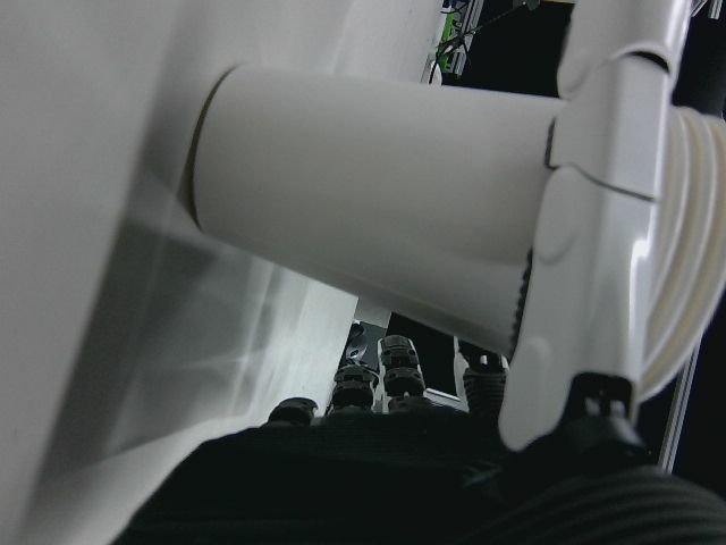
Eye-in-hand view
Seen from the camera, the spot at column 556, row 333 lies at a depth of 7.7 cm.
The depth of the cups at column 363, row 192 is 11.6 cm.
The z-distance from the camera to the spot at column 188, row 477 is 9.8 cm.
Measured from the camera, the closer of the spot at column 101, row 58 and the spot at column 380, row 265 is the spot at column 101, row 58.
